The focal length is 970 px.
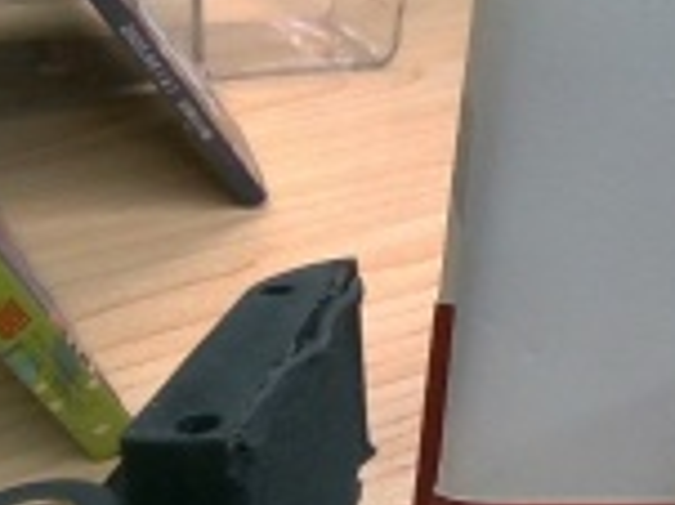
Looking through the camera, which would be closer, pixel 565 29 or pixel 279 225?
pixel 565 29

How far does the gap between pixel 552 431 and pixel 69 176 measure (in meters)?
0.233

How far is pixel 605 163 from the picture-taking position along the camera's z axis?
7.9 cm

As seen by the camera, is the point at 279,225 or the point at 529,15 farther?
the point at 279,225

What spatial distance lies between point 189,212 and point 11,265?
0.360ft

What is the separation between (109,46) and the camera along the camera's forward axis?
1.232 ft

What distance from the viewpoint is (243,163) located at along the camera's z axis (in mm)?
279

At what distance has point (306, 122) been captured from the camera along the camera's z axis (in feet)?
1.114

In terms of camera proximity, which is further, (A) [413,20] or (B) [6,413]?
(A) [413,20]

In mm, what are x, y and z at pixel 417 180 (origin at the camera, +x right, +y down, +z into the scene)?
(27, -23, 311)

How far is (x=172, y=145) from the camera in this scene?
0.319 meters

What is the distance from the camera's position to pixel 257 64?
37.0 cm

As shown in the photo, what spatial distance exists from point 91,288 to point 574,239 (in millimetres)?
190

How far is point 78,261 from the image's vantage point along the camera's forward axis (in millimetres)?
264

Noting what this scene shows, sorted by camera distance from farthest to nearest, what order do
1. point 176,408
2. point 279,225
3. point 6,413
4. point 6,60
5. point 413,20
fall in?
1. point 413,20
2. point 6,60
3. point 279,225
4. point 6,413
5. point 176,408

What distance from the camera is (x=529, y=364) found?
0.086 meters

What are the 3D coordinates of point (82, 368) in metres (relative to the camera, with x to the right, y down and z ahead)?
(-0.045, 0.021, 0.189)

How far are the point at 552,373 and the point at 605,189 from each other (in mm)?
18

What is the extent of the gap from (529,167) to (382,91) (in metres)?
0.292

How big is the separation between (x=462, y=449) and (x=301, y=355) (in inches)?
0.76

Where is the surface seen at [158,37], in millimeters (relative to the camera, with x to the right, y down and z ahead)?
(-43, -54, 259)

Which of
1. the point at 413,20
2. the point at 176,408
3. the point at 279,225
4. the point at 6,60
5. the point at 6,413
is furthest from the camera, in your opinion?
the point at 413,20

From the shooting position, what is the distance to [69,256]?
265 mm
